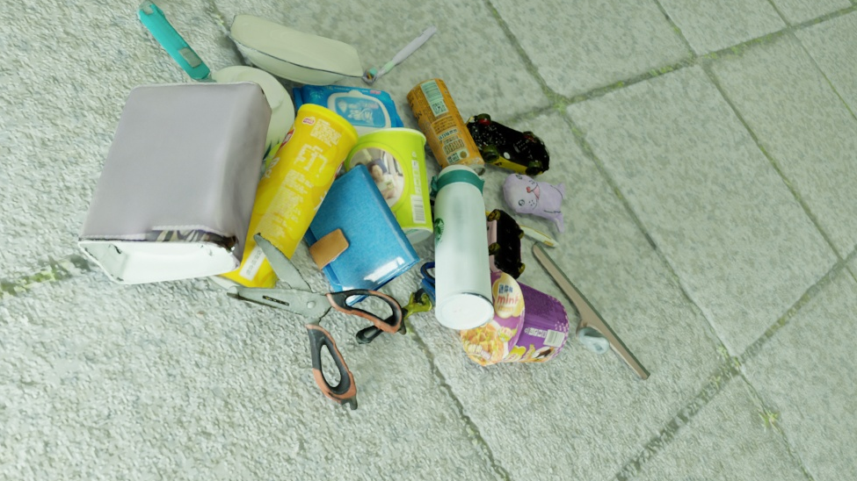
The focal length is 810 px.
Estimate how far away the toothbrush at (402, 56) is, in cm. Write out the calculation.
Edges: (363, 81), (436, 29)
Physical size parallel to the image plane ≈ 13.0 cm
Apparent size = √((436 - 363)² + (81 - 29)²) = 90 px
Depth = focal length · physical size / apparent size = 810 · 13.0 / 90 = 117.0 cm
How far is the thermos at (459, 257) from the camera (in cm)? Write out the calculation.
Edges: (462, 164), (464, 329)
Physical size parallel to the image plane ≈ 20.2 cm
Apparent size = √((464 - 462)² + (329 - 164)²) = 165 px
Depth = focal length · physical size / apparent size = 810 · 20.2 / 165 = 99.2 cm
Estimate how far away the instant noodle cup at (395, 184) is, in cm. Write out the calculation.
Edges: (412, 129), (412, 244)
Physical size parallel to the image plane ≈ 13.8 cm
Apparent size = 244 - 129 = 115 px
Depth = focal length · physical size / apparent size = 810 · 13.8 / 115 = 97.2 cm
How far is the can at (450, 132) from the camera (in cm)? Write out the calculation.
Edges: (430, 79), (479, 174)
Physical size parallel to the image plane ≈ 14.6 cm
Apparent size = √((479 - 430)² + (174 - 79)²) = 107 px
Depth = focal length · physical size / apparent size = 810 · 14.6 / 107 = 110.5 cm
